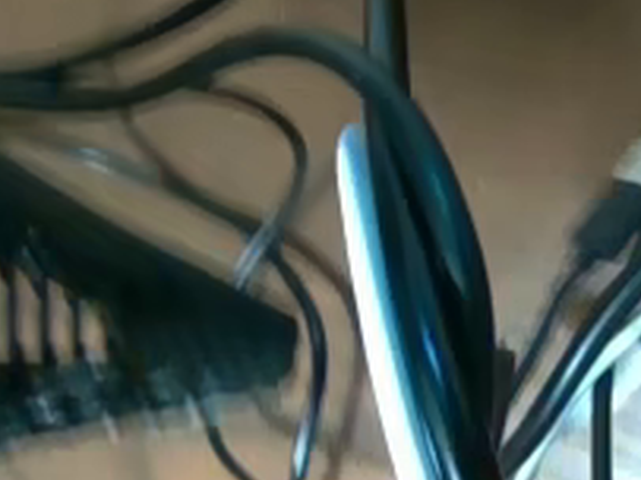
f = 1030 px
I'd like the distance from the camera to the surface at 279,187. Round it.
0.29m
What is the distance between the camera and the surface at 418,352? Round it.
0.08m
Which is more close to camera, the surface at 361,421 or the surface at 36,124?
The surface at 361,421
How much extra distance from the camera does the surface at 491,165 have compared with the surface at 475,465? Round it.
0.16m
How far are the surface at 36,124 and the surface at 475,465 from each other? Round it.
0.30m
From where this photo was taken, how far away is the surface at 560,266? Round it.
0.23m
